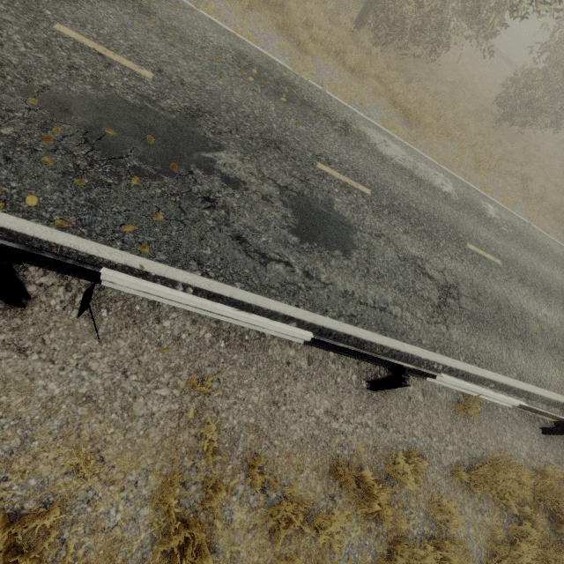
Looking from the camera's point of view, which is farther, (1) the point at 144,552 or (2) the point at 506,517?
(2) the point at 506,517

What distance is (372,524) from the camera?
387 centimetres

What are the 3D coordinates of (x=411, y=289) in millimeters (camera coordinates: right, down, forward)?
(2772, 161, 6055)

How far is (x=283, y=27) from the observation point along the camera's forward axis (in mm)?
8984

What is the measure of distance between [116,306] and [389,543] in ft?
15.9

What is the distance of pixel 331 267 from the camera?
5270 millimetres

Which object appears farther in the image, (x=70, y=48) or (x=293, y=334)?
(x=70, y=48)

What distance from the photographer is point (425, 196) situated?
8.11 metres

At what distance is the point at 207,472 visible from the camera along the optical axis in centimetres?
328

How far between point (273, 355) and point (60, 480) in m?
2.65

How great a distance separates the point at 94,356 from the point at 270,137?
5138 millimetres

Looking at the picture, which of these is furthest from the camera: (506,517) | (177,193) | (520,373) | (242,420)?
(520,373)

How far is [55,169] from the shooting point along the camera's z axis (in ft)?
12.2

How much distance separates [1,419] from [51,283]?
1.45 meters

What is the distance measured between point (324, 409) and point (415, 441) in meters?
1.85

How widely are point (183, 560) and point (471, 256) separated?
868cm

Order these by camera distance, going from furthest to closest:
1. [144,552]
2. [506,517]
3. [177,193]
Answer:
1. [506,517]
2. [177,193]
3. [144,552]

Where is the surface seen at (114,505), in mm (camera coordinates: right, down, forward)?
(-1678, 2233, 2818)

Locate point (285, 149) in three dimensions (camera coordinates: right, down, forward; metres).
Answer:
(0.07, -2.83, 6.03)

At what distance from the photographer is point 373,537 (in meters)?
3.81

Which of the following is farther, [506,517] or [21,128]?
[506,517]

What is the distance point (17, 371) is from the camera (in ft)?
9.53

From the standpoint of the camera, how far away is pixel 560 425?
6.21 metres
